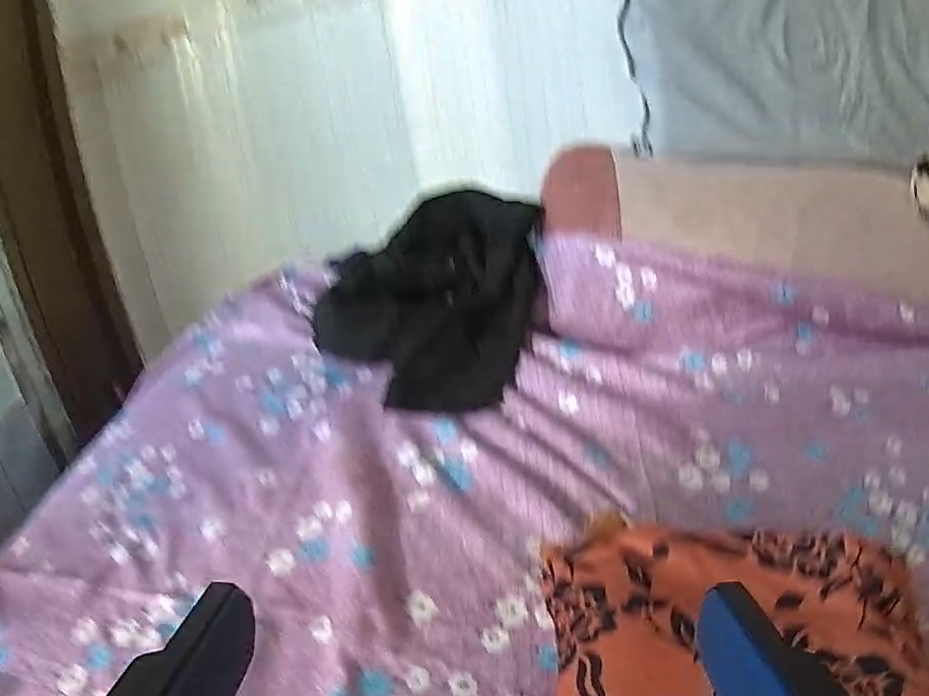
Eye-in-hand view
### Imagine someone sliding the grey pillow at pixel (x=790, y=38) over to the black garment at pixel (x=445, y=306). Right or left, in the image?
Left

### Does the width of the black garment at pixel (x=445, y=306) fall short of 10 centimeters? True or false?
False

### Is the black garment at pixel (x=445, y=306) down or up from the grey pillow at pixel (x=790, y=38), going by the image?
Down

